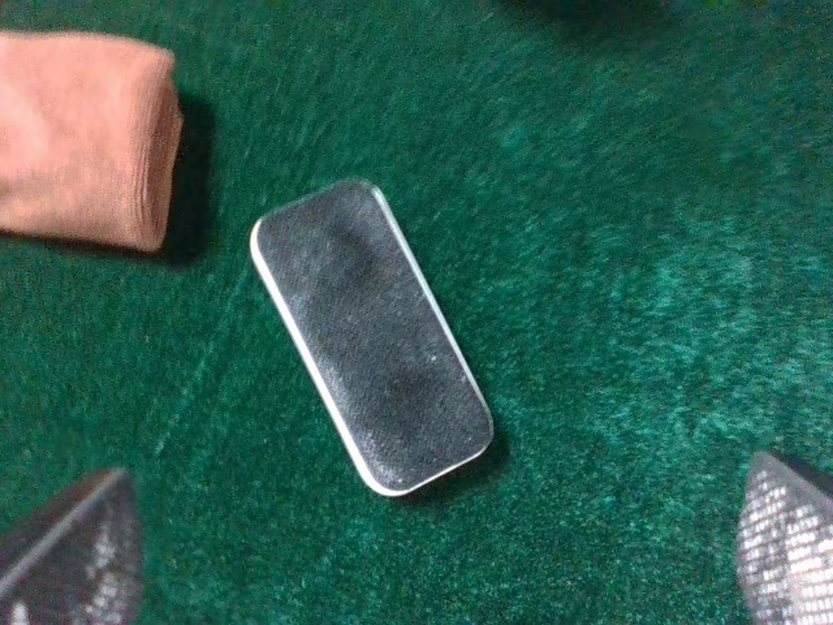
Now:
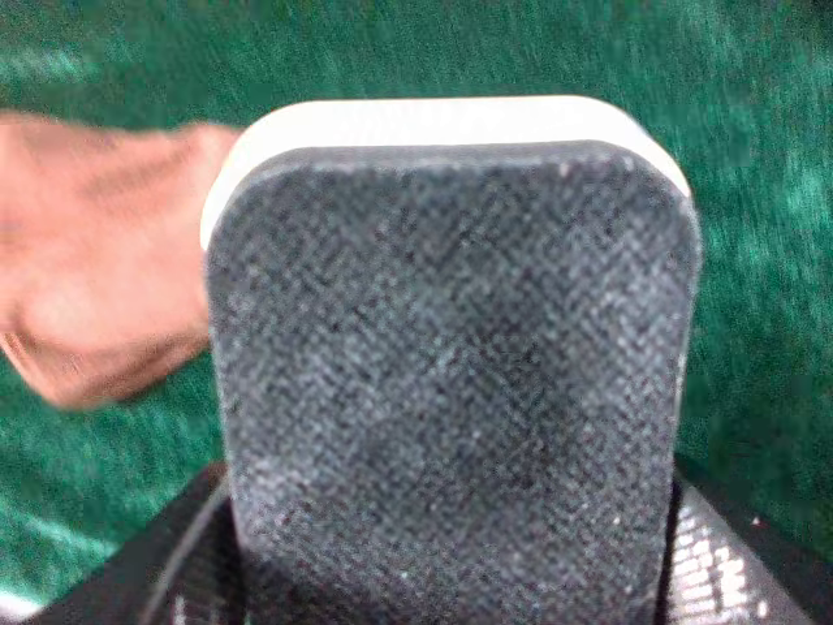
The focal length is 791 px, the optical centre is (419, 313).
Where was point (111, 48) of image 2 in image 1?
out of view
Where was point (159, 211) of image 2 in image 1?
out of view
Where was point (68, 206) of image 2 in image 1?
out of view
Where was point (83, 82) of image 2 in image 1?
out of view
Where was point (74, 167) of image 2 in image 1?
out of view
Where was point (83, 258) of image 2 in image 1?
out of view
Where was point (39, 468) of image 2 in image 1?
out of view
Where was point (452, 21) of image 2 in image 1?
out of view
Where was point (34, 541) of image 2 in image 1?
out of view
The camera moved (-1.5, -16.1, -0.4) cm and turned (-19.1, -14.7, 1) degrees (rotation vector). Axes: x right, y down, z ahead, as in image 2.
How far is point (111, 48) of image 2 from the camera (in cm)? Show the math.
In image 1: out of view, so can't triangulate
Depth by eye ≈ 31.4 cm
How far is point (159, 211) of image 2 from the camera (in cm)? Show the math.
In image 1: out of view, so can't triangulate
Depth by eye ≈ 31.6 cm
